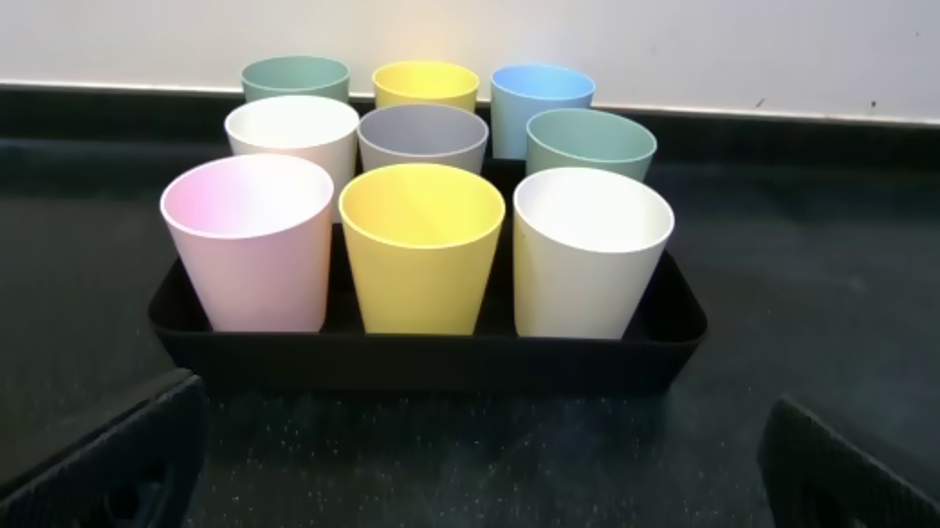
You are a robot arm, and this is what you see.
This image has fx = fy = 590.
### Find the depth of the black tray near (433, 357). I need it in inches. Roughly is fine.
around 10 in

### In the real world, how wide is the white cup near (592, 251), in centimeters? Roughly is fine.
around 6 cm

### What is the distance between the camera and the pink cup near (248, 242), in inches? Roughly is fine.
around 10 in

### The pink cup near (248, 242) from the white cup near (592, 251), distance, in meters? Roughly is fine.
around 0.14 m

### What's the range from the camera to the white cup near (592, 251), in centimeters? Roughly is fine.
around 24 cm

